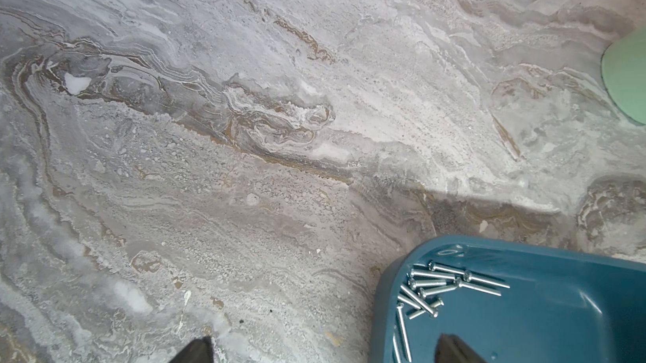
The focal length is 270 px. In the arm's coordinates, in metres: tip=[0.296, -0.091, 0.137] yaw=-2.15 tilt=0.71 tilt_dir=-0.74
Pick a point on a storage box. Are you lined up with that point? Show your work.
Storage box: pixel (567, 343)
Spot straight below the gripper: (303, 298)
Offset right in the picture ≈ 0.233 m
Offset up in the picture ≈ -0.038 m
Picture right, in the arm's axes = (cos(yaw), sin(yaw)) = (cos(-2.15), sin(-2.15)) = (-0.547, -0.837)
Picture up, in the arm's axes = (-sin(yaw), cos(yaw)) = (0.837, -0.547)
Move = offset right × picture right + offset up × picture up = 0.233 × (-0.547, -0.837) + (-0.038) × (0.837, -0.547) = (-0.159, -0.174) m
New position = tip + move = (0.296, -0.091) + (-0.159, -0.174) = (0.137, -0.265) m
Distance to move = √((-0.159)² + (-0.174)²) = 0.236 m
Lined up (within 0.02 m)? 0.236 ≥ 0.02, so no
